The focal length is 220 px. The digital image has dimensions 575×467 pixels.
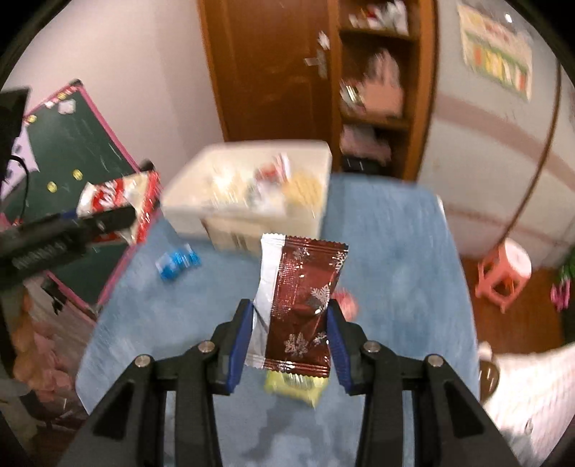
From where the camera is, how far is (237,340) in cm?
8.4

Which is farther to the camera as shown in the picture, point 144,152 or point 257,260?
point 144,152

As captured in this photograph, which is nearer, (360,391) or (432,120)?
(360,391)

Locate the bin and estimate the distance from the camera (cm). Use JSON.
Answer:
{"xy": [316, 154], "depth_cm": 47.4}

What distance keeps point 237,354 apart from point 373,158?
123.1cm

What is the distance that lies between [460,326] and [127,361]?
0.543 m

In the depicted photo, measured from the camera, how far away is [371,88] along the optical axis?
725mm

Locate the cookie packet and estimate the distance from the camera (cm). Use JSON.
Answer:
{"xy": [115, 194], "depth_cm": 14.6}

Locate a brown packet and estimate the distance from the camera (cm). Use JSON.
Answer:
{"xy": [302, 298], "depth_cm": 11.5}

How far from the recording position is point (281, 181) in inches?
17.17

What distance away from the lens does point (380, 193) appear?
18.42 inches

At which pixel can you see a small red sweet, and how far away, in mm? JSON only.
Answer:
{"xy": [346, 301], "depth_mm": 279}

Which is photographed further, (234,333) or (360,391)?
(234,333)

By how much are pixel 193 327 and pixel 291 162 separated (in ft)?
1.366

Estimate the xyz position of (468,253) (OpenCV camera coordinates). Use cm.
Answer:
(115.8, 4.1, 105.9)

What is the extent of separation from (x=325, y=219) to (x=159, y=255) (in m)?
0.349

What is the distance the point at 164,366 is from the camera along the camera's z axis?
67 millimetres

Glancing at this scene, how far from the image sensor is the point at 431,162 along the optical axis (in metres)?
0.758

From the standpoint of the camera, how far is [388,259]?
0.350m

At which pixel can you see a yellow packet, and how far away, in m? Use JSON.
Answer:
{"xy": [295, 386], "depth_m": 0.225}

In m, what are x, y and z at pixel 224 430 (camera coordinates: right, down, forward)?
(-0.081, 0.233, 0.198)

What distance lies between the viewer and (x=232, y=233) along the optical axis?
0.357m

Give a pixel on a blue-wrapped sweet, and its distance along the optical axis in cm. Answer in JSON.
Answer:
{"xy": [176, 264], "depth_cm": 35.6}
